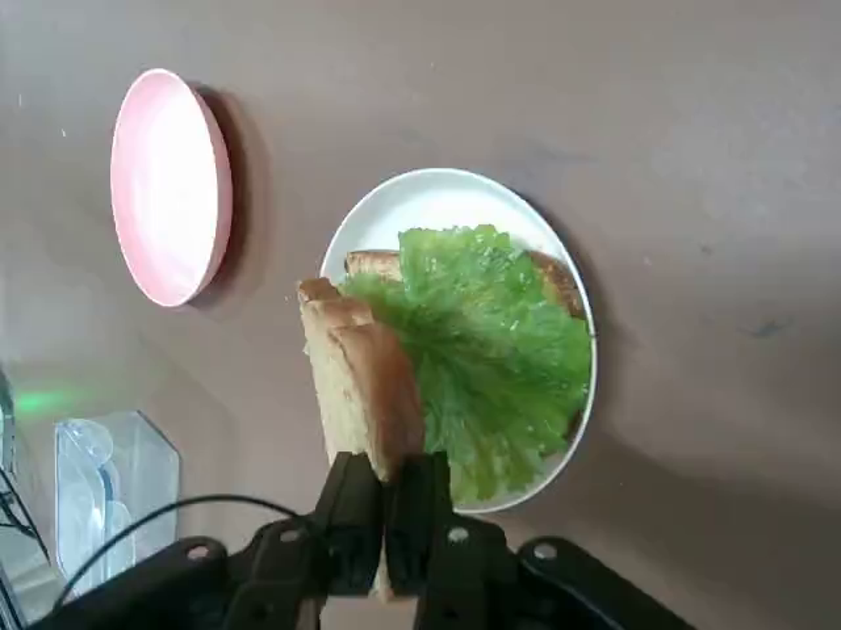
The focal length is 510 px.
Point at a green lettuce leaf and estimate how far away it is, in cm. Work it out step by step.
Position in the image: (501, 353)
Edge pixels: (423, 230), (543, 457)
Size in the image = √((543 − 423)² + (457 − 230)²) = 257 px
Real size ≈ 12.0 cm
Distance from the camera = focal length × real size / size in the image = 510 × 12.0 / 257 = 23.8 cm
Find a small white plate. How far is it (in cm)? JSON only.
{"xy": [427, 197], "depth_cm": 27.5}
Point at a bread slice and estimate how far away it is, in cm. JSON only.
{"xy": [375, 261], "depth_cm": 28.8}
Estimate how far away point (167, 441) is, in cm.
55.0
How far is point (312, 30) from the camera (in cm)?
33.3
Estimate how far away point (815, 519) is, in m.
0.19
